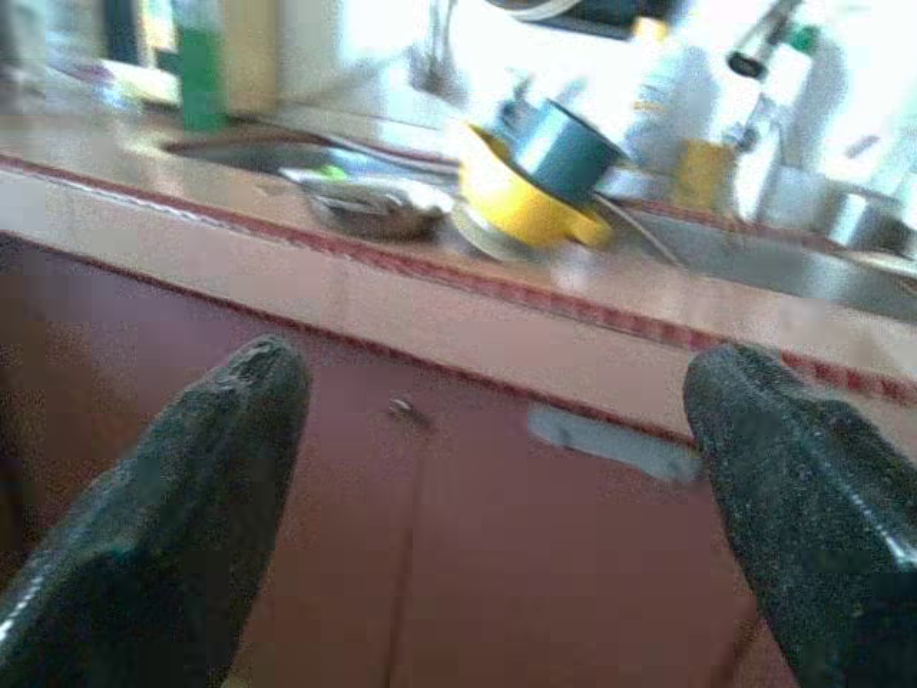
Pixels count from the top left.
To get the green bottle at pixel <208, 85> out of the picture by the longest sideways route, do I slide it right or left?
right
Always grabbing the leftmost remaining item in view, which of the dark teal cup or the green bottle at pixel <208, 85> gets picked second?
the dark teal cup
